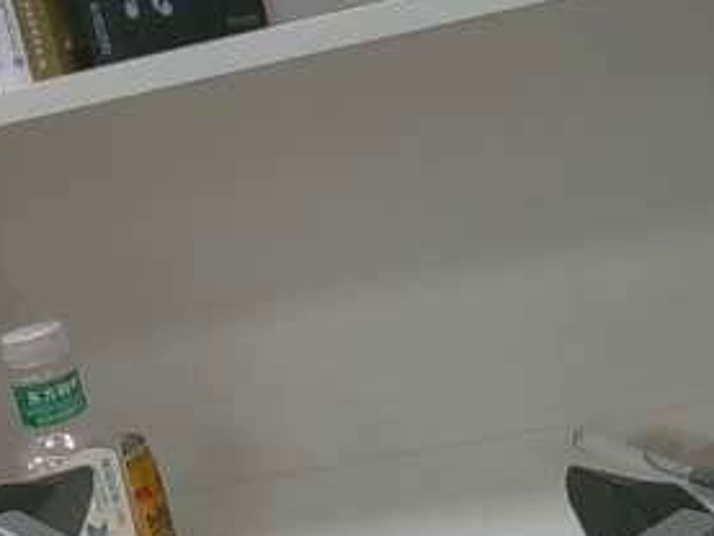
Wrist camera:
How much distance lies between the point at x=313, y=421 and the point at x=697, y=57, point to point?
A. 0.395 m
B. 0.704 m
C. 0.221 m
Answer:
A
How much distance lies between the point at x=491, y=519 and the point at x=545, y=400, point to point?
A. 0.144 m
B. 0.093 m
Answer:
A
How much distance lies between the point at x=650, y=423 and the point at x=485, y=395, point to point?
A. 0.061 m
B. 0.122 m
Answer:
B
